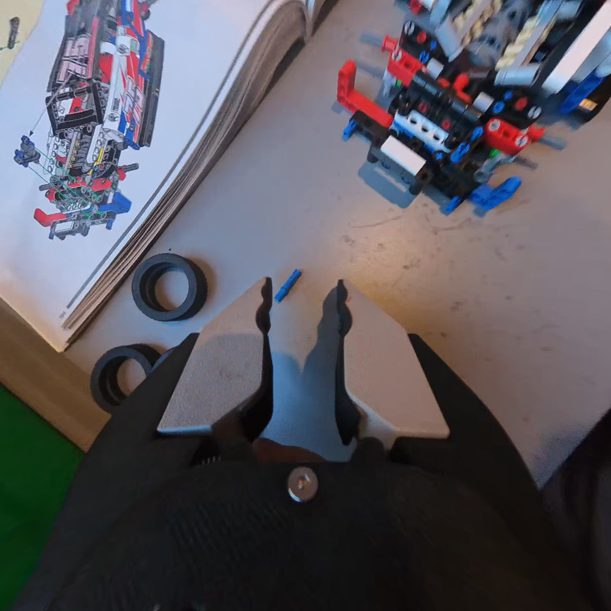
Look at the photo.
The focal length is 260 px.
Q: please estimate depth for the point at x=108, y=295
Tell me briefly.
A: About 0.171 metres.
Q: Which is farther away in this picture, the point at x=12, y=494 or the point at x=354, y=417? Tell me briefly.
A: That would be the point at x=12, y=494.
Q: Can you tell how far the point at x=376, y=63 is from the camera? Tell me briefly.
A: Somewhere near 0.167 metres.
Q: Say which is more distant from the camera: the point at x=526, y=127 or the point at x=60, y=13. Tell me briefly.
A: Looks like the point at x=60, y=13.
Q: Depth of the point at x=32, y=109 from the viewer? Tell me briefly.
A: About 0.168 metres.
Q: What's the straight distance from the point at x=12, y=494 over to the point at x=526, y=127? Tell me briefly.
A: About 0.319 metres.
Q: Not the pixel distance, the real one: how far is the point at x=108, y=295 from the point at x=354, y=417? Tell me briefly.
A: approx 0.181 metres
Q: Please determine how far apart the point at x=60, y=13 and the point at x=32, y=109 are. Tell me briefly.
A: 0.061 metres
